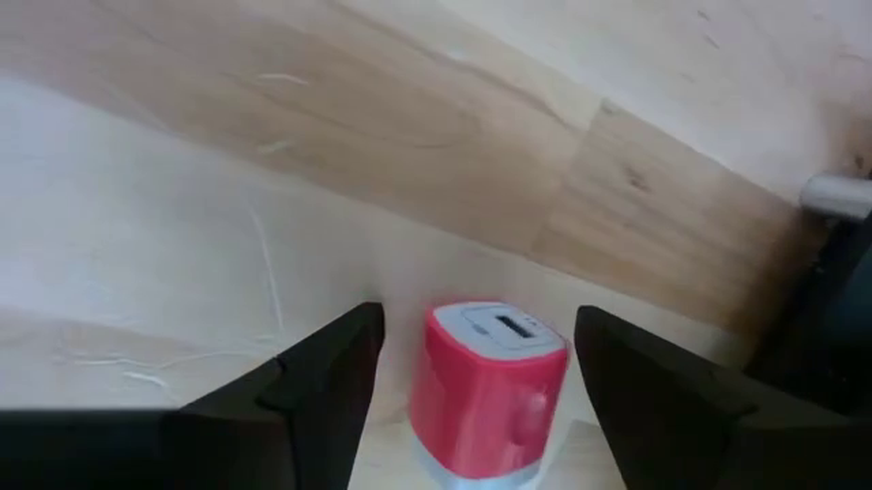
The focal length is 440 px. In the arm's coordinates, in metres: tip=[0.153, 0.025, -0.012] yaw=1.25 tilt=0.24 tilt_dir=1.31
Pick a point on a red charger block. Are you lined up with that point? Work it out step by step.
Red charger block: at (495, 355)
Where the gripper would land: (477, 323)
Offset right in the image ≈ -0.004 m
Offset up in the image ≈ 0.005 m (measured parallel to the ground, though from here the point appears below the landing spot)
Image right, in the arm's axes = (cos(yaw), sin(yaw)) = (cos(1.25), sin(1.25)) = (0.315, 0.949)
Image up, in the arm's axes = (-sin(yaw), cos(yaw)) = (-0.949, 0.315)
Move = offset right × image right + offset up × image up = -0.004 × (0.315, 0.949) + 0.005 × (-0.949, 0.315) = (-0.006, -0.002) m
Goal = tip + move = (0.153, 0.025) + (-0.006, -0.002) = (0.147, 0.023) m
Length of the move = √((-0.006)² + (-0.002)²) = 0.006 m
Lined up (within 0.02 m)? 0.006 < 0.02, so yes
